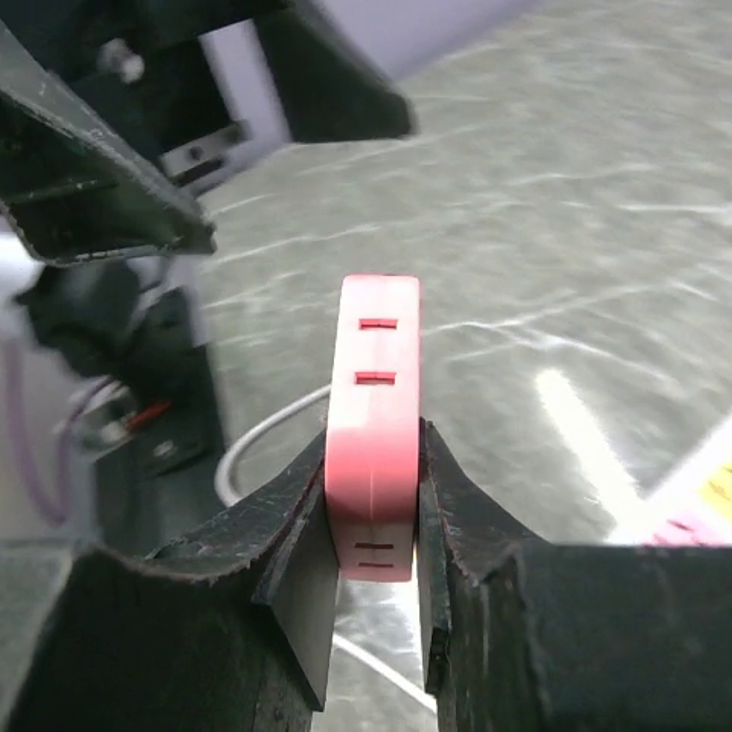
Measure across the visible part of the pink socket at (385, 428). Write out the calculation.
Real span ~ 1.6 cm
Endpoints: (326, 426), (418, 430)
Apparent span = sqrt((418 - 326)**2 + (430 - 426)**2) = 92 px
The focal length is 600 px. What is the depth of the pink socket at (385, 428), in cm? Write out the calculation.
Distance = focal length * real span / apparent span = 600 * 1.6 / 92 = 10.4 cm
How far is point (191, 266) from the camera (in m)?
0.62
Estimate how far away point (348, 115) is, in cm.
23.5
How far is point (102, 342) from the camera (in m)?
0.44
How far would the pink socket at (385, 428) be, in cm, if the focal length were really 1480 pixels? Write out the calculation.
Distance = focal length * real span / apparent span = 1480 * 1.6 / 92 = 25.7 cm
